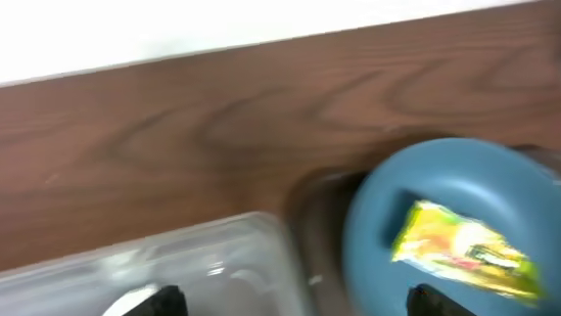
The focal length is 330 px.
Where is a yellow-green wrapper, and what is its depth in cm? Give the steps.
Position in the image: (465, 246)
Edge pixels: (403, 228), (539, 274)
Size in the image = √((539 − 403)² + (274 − 228)²) = 144 px
Actual size ≈ 12.1 cm
Distance from the camera = focal length × actual size / size in the image = 330 × 12.1 / 144 = 27.7 cm
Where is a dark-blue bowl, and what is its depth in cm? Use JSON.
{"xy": [477, 205], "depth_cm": 30.6}
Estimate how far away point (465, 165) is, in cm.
29.5
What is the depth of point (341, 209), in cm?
30.7
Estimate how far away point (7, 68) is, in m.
0.327
